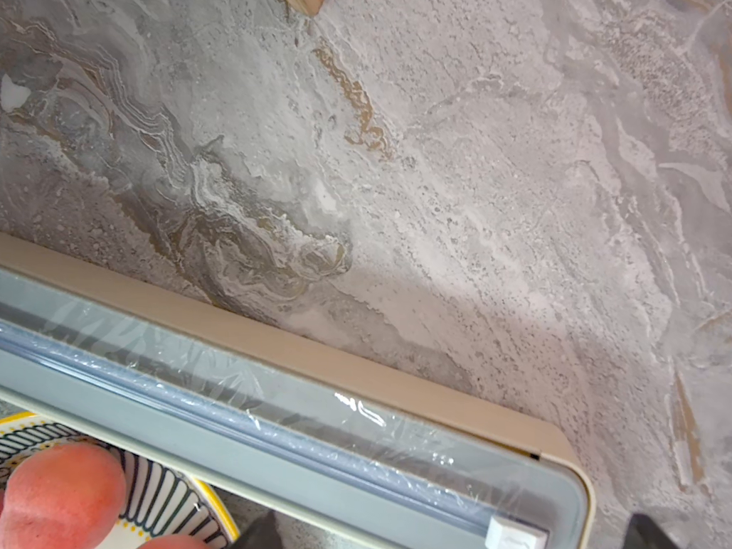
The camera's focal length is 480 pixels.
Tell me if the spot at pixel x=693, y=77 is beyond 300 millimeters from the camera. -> No
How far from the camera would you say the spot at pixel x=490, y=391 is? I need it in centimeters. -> 23 centimeters
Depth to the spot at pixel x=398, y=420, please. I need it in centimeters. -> 18 centimeters
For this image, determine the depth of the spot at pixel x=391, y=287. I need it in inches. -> 10 inches
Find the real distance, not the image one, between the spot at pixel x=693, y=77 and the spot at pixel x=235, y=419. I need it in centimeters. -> 26 centimeters
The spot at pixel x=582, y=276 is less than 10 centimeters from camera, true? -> No
